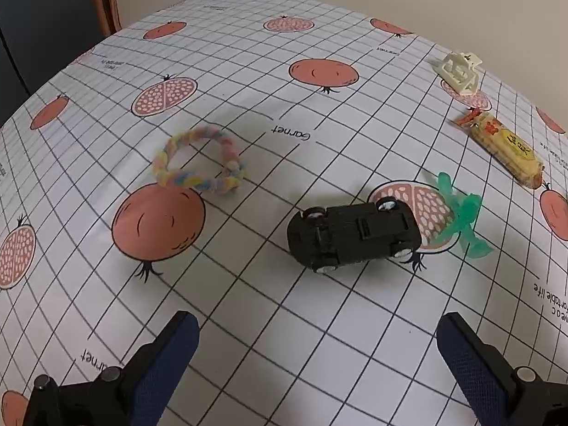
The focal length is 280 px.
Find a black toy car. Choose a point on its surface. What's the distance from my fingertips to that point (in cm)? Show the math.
Where the fingertips would meet: at (315, 307), depth ≈ 13.1 cm
Black toy car: at (326, 240), depth ≈ 14.8 cm
Ahead = object depth − fingertip depth = 14.8 − 13.1 = 1.7 cm
Right of the fingertips ≈ 0.5 cm
Down from the fingertips ≈ -3.2 cm
Total distance = √(ahead² + right² + down²) = √(1.7² + 0.5² + (-3.2)²) = 3.7 cm
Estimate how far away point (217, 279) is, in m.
0.16
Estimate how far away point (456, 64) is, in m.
0.27
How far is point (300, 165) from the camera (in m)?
0.20
